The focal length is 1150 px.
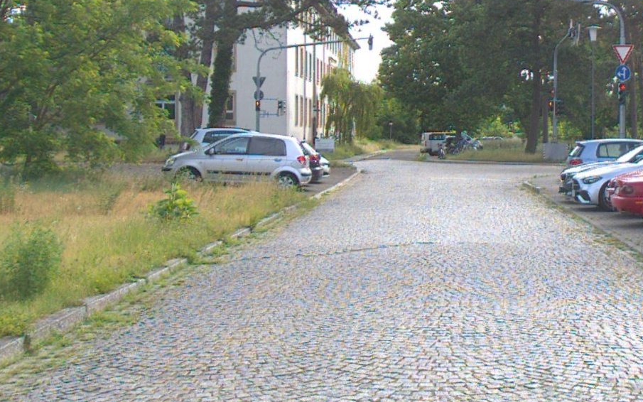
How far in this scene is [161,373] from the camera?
7807 mm

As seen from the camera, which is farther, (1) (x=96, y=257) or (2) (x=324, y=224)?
(2) (x=324, y=224)

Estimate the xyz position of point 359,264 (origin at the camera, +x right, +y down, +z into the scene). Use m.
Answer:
(0.46, 0.73, 13.79)

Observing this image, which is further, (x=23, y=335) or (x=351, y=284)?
(x=351, y=284)

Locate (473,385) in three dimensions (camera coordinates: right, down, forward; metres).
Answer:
(0.96, 1.11, 7.24)

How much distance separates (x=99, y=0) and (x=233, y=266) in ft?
50.0

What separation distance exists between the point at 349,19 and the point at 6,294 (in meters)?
37.3

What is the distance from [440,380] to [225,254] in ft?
28.7

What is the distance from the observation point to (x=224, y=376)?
768cm

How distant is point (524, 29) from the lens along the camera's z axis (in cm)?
7579

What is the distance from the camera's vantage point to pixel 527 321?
31.1 ft

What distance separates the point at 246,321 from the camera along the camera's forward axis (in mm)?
9880

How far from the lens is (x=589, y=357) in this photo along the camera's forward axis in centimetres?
799

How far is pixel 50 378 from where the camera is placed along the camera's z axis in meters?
8.07

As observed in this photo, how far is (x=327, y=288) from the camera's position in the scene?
11.9 m

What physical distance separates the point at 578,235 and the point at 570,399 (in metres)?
11.9

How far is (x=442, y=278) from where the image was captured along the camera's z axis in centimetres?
1222

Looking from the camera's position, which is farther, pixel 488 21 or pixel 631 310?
pixel 488 21

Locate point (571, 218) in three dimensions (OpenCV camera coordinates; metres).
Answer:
(5.05, 0.34, 22.87)

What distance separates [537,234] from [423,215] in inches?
162

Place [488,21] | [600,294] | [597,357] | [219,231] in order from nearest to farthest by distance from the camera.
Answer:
1. [597,357]
2. [600,294]
3. [219,231]
4. [488,21]

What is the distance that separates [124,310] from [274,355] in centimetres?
319

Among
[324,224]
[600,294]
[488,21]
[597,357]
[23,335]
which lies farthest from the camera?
[488,21]
